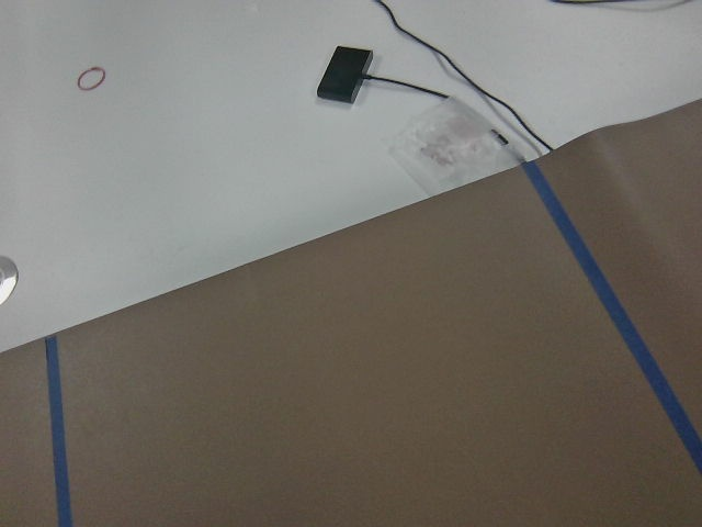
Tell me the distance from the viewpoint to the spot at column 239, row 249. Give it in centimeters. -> ~52.2 cm.
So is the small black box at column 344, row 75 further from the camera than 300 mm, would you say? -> Yep.
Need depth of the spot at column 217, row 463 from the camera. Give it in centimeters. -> ~34.4 cm.
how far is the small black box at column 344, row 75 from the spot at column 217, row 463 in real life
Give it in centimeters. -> ~43.6 cm.
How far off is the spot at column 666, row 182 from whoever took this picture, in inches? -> ~14.7 in.
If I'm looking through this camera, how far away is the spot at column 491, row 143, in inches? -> ~20.7 in.
